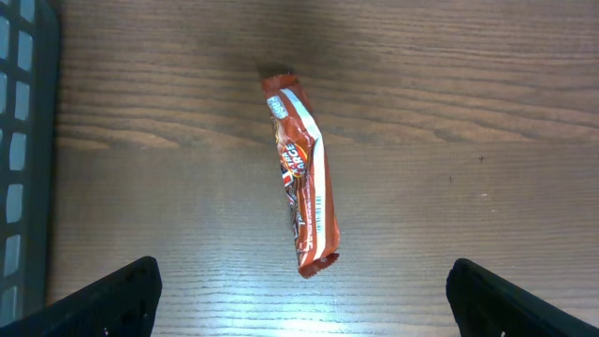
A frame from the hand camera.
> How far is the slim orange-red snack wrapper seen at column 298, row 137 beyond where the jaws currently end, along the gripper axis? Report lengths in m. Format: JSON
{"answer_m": 0.171}
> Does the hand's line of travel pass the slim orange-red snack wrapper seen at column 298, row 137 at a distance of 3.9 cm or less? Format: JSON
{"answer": true}
